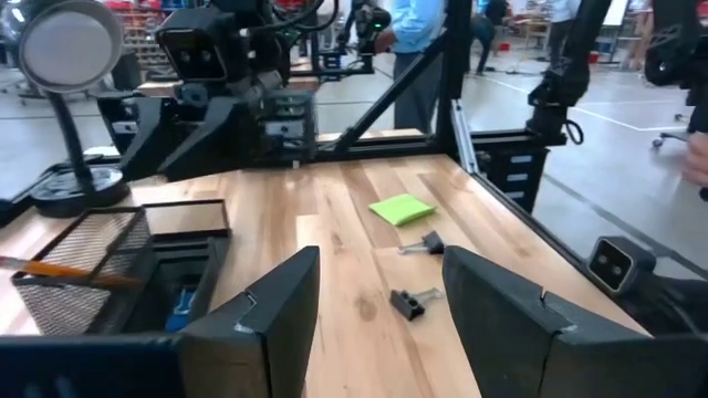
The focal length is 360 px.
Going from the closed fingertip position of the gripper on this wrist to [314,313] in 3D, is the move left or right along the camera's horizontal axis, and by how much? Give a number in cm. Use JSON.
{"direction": "left", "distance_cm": 2.1}

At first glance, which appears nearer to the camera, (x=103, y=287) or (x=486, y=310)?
(x=486, y=310)

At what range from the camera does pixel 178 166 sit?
0.24 meters

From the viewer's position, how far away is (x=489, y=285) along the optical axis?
79 millimetres

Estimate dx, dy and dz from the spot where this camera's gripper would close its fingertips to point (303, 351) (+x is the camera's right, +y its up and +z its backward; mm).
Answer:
(-22, -15, 27)

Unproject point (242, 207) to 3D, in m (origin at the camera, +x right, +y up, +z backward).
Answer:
(-0.179, -0.008, -0.565)

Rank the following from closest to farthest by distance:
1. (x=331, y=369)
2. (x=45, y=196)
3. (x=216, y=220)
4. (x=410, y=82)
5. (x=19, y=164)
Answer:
(x=331, y=369)
(x=216, y=220)
(x=45, y=196)
(x=410, y=82)
(x=19, y=164)

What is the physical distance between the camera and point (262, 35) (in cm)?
27.6

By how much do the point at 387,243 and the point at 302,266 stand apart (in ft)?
1.28

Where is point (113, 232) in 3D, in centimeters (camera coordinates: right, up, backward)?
(-24.2, -3.1, -35.3)

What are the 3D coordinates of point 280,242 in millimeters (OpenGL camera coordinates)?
(-101, -54, -478)

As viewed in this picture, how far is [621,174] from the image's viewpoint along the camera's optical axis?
2.78 metres

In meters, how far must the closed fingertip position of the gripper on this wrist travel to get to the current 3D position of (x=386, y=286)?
0.30

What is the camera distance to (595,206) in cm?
235.0

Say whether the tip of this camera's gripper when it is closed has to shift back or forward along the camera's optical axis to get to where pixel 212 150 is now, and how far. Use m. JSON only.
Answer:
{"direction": "forward", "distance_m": 0.147}

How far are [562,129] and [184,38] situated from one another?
2.780ft

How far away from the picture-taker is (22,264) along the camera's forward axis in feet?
0.75

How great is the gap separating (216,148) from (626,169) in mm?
3472

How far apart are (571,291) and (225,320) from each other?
1.381ft

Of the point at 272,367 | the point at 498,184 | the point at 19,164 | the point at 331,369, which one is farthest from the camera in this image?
the point at 19,164

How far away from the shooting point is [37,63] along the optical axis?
0.42 metres

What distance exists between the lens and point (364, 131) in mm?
717

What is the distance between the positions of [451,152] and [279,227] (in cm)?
41.5

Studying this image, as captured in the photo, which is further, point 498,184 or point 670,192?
point 670,192

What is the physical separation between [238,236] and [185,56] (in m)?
0.28

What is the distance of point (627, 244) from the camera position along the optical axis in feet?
1.19

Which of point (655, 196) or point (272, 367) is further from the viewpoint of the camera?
point (655, 196)
